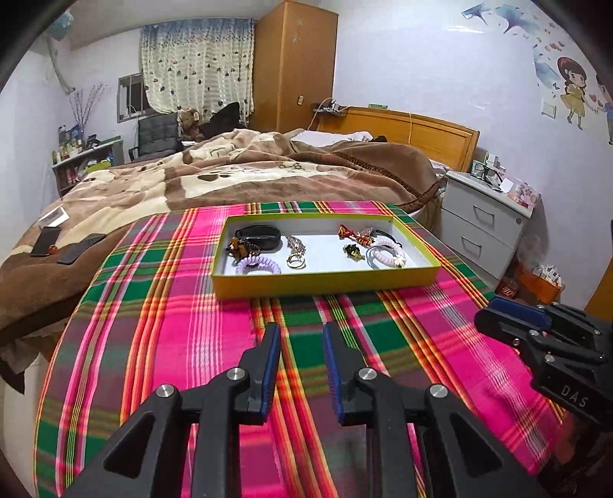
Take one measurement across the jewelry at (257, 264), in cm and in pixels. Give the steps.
True size ~ 4.9 cm
Endpoints: (238, 265), (277, 264)
Size in pixels = sqrt((277 - 238)**2 + (265 - 264)**2) = 39 px
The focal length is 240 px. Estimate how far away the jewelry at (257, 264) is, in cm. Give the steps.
Distance from the camera = focal length * true size / size in pixels = 240 * 4.9 / 39 = 30.2 cm
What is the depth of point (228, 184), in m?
0.739
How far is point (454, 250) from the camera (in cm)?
87.5
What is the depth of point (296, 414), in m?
0.154
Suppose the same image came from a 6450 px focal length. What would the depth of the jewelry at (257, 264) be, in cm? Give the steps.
Distance from the camera = focal length * true size / size in pixels = 6450 * 4.9 / 39 = 810.4 cm
